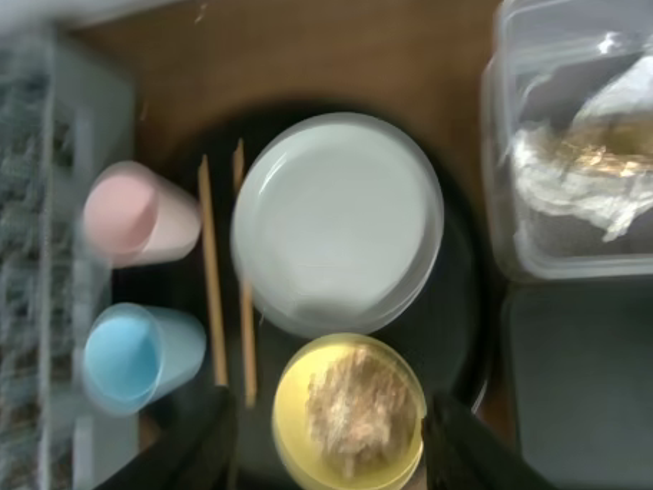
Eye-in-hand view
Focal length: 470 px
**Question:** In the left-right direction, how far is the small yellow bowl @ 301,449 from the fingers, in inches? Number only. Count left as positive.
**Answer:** 0.9

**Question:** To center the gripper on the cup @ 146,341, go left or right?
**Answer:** left

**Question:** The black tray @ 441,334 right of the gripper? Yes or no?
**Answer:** yes

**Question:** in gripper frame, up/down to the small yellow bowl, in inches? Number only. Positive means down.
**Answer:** 9.5

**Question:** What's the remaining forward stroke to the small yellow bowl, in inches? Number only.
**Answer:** 7.9

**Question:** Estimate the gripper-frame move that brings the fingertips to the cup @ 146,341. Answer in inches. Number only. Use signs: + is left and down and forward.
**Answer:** [6.3, 7.0, 10.1]

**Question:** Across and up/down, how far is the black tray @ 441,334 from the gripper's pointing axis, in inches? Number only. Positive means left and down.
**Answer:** [-3.6, 6.2]

